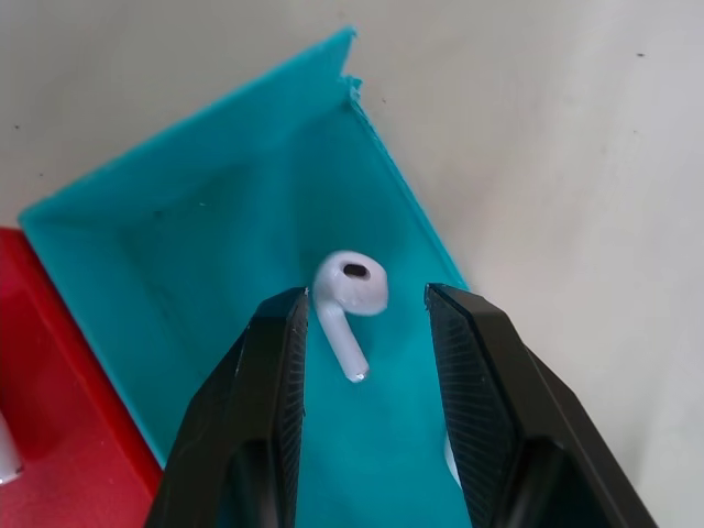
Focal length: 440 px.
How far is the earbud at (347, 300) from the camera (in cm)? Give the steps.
True span: about 2.5 cm
Endpoints: (334, 351), (361, 254)
Span in pixels = sqrt((361 - 334)^2 + (351 - 254)^2) = 101 px
Distance = focal length * true span / span in pixels = 440 * 2.5 / 101 = 10.9 cm
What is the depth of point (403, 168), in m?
0.121
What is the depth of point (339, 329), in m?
0.108
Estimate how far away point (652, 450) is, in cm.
12.1
